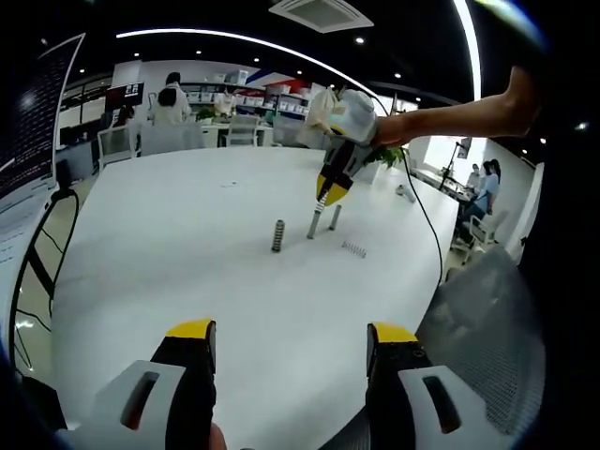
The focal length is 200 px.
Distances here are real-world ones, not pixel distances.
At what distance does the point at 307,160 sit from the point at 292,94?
530.9 centimetres

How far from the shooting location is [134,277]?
0.22 metres

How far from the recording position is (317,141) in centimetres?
158.6

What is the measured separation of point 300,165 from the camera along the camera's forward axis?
928mm

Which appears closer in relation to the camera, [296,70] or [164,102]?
[164,102]

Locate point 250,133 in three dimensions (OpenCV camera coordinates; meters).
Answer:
(-0.720, -1.627, 2.898)

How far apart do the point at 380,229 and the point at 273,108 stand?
199.08 inches

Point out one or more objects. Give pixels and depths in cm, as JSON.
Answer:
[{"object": "loose spring", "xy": [353, 248], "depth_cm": 39.5}, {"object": "metal pin", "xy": [313, 226], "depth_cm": 38.3}, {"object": "bare pin", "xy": [335, 217], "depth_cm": 43.2}]

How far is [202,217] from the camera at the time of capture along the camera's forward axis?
15.37 inches

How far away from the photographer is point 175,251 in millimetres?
288

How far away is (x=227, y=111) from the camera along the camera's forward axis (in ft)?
11.92

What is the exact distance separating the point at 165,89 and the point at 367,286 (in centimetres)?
262.7

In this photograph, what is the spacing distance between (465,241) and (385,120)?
3.29m

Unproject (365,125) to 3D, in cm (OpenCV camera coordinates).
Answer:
(10.4, -16.0, 25.0)

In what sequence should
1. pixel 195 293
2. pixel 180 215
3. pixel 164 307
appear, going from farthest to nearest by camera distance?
pixel 180 215, pixel 195 293, pixel 164 307

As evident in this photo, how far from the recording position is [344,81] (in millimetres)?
4752

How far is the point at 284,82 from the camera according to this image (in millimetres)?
4885

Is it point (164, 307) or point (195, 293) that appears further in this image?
point (195, 293)
